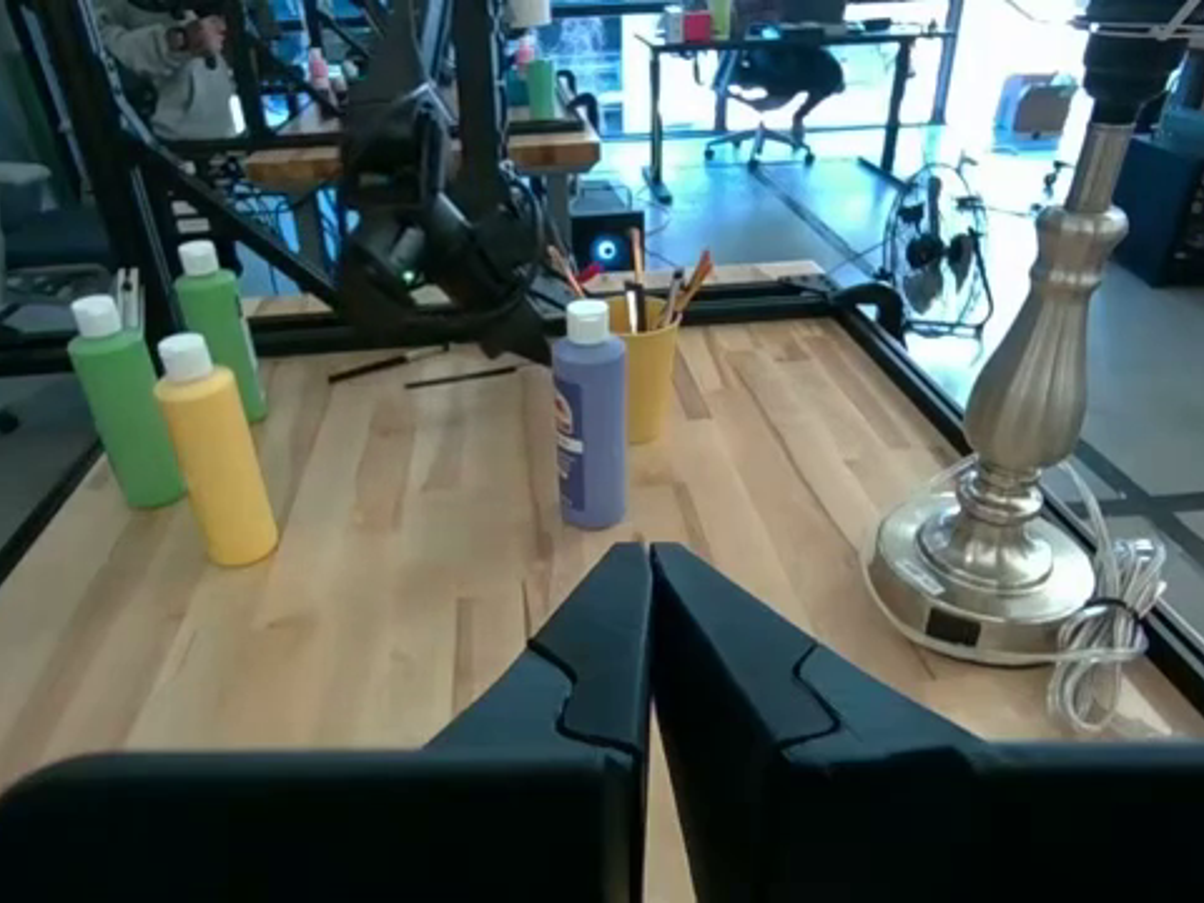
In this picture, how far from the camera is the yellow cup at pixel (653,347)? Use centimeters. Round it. 64 centimeters.
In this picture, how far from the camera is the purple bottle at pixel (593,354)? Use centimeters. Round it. 53 centimeters.
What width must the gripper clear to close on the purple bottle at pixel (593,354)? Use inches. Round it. 2 inches.
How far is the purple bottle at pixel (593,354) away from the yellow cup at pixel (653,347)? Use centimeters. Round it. 13 centimeters.
